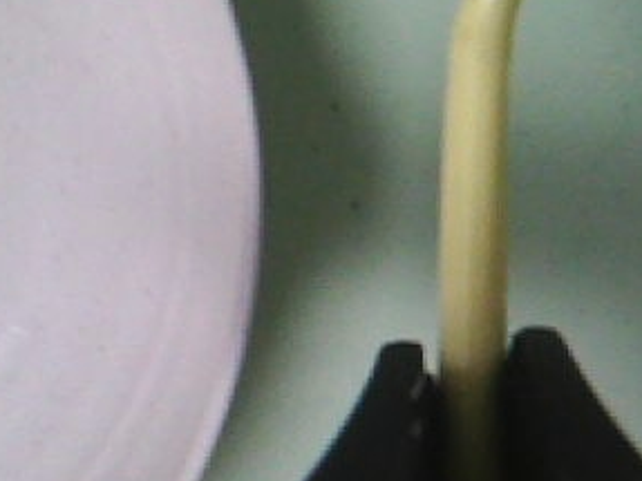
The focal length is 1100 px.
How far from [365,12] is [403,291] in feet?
0.157

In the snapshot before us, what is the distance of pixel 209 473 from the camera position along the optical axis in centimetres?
19.9

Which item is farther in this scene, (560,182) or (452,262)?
(560,182)

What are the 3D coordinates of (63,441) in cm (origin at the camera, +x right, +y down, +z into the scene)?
(-4.2, 3.3, 19.5)

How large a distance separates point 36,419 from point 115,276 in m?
0.028

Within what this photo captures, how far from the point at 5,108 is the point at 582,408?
0.128 meters

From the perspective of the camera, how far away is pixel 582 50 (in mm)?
177

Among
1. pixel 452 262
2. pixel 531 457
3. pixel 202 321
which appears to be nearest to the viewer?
pixel 531 457

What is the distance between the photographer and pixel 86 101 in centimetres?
18.9

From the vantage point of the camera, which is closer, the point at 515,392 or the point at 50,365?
the point at 515,392

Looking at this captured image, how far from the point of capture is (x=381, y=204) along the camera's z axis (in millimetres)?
187

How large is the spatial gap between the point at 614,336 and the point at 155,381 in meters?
0.075

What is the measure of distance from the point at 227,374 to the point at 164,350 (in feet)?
0.067

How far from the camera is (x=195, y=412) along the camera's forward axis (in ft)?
0.573

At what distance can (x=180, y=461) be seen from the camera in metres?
0.175

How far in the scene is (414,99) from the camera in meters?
0.184

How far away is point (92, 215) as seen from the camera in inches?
7.54

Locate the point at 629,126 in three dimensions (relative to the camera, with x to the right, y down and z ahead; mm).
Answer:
(51, -19, 177)

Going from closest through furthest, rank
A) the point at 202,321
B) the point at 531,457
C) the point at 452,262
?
1. the point at 531,457
2. the point at 452,262
3. the point at 202,321

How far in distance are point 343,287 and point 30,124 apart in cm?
5.9

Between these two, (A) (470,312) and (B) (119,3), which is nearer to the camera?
(A) (470,312)

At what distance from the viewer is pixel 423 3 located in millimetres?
181

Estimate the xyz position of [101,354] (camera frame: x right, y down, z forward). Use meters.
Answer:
(-0.036, 0.018, 0.192)
